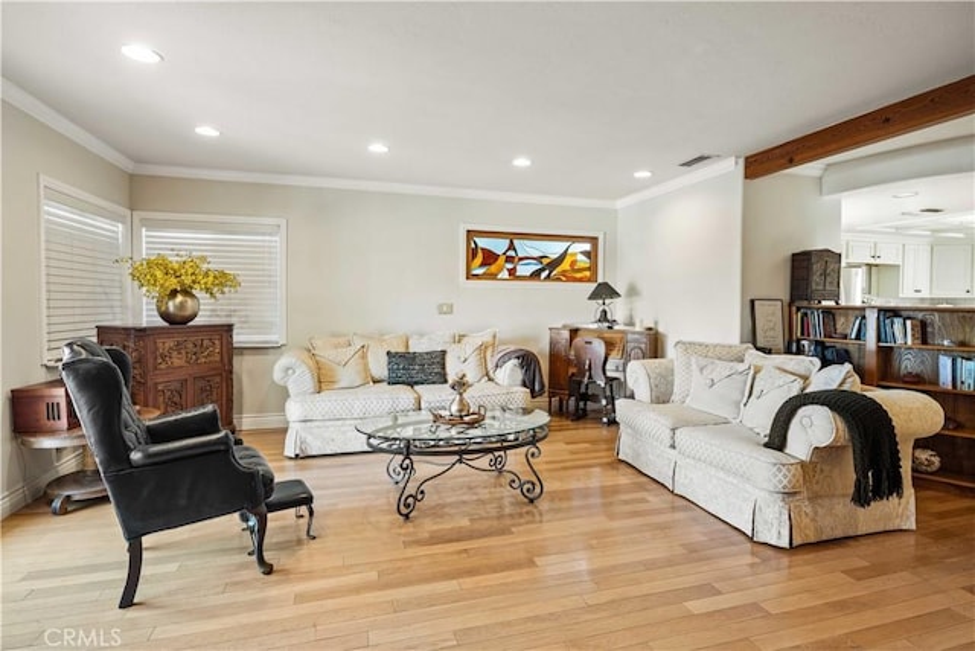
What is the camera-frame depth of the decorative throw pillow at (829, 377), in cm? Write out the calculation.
Opposite edges: (806, 387), (860, 386)
True size parallel to the image plane ~ 31.6 cm
Apparent size = sqrt((860 - 806)**2 + (387 - 386)**2) = 54 px
Focal length ~ 500 px
Distance from the camera = focal length * true size / apparent size = 500 * 31.6 / 54 = 292.6 cm
